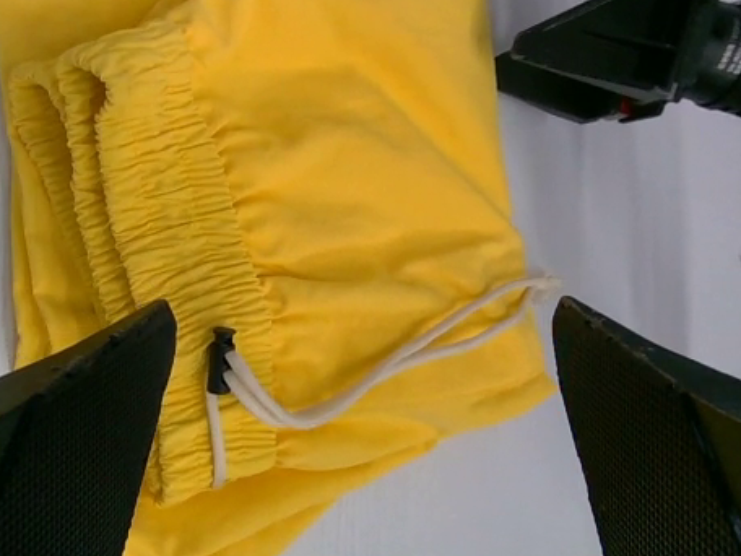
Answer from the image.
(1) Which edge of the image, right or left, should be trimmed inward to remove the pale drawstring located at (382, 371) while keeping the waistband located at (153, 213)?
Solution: right
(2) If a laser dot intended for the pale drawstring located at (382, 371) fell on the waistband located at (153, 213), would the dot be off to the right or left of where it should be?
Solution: left
